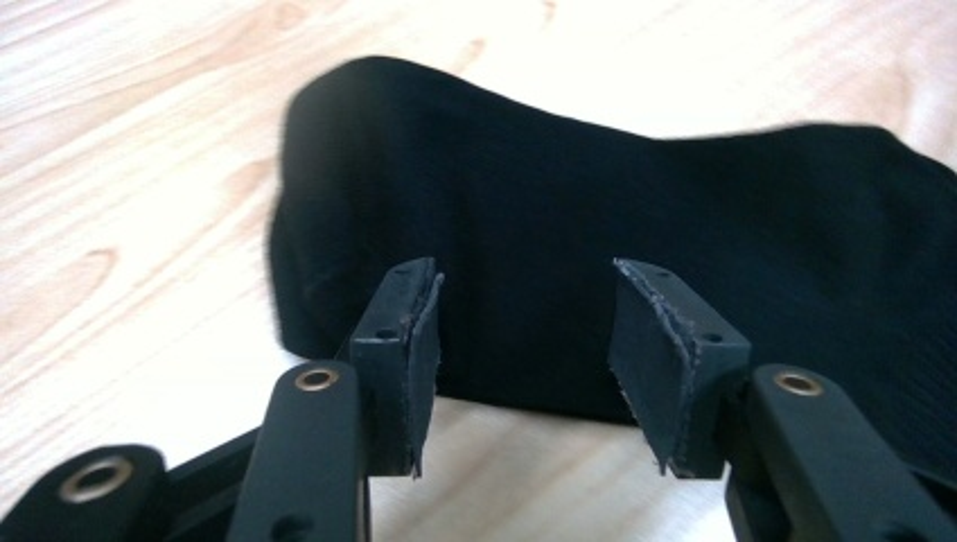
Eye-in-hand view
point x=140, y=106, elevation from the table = 0 centimetres
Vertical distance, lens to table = 12 centimetres
